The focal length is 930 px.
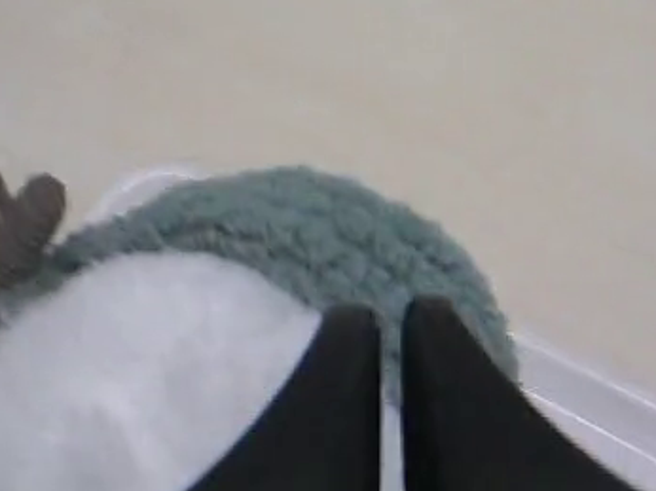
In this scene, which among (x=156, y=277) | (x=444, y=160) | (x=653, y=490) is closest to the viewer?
(x=156, y=277)

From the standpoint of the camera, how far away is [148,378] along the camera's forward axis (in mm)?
166

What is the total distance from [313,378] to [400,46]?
0.35 meters

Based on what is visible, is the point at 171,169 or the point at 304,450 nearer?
the point at 304,450

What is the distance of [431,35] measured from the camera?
43.3 centimetres

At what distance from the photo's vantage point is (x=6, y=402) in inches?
6.75

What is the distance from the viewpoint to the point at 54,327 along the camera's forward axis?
177 mm

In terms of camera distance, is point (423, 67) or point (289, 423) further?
point (423, 67)

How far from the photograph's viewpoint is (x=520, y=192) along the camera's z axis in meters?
0.39

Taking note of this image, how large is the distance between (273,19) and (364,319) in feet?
1.15

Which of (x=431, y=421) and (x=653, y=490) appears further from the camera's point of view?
(x=653, y=490)

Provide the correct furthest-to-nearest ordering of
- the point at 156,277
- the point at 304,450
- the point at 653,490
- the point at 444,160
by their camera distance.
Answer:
the point at 444,160
the point at 653,490
the point at 156,277
the point at 304,450

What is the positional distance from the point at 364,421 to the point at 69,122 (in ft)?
1.17

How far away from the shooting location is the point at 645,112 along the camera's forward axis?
1.345 feet

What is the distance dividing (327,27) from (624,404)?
21.4cm

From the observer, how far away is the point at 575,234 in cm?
38.4

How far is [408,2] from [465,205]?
0.11m

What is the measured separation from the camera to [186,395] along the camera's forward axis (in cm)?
16.3

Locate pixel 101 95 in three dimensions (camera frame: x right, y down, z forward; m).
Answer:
(-0.103, -0.068, 0.423)

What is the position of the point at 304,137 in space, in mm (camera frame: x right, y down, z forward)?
(-11, -48, 410)

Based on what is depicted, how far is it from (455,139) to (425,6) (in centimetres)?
7.8

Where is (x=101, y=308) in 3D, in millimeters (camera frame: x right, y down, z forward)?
(-42, 11, 176)

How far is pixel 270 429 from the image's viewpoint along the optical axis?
8.6cm
